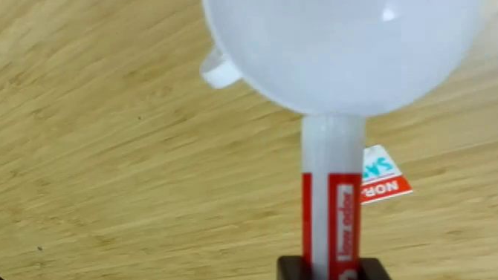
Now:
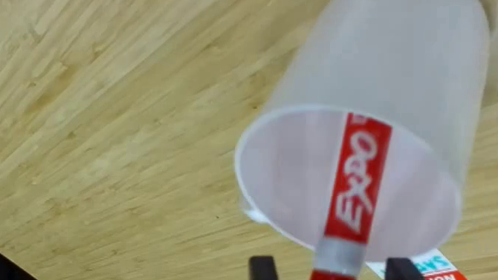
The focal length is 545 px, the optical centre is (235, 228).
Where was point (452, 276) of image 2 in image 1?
[394, 183]
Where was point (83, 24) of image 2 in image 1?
out of view
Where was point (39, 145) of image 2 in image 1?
out of view
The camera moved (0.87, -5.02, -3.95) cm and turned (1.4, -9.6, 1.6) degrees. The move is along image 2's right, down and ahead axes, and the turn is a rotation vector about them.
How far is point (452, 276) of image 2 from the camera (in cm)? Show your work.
Match in image 1: (394, 183)
Lens distortion: small
Without the rotation = (394, 183) rotated by (-1.4, 9.6, -1.6) degrees = (498, 188)
Disparity in y = 188 − 276 = -88 px
Pixels from centre = 188 − 228 = -40 px
Depth = (focal length × move down − pixels from centre × move ahead) ÷ disparity = (545 × (-5.02) − (-40) × (-3.95)) ÷ (-88) = (-2735.9 − 158) ÷ (-88) = -2893.9 ÷ (-88) = 32.9 cm
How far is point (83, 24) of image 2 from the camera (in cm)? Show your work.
Match in image 1: out of view, so can't triangulate
Depth by eye ≈ 27.4 cm
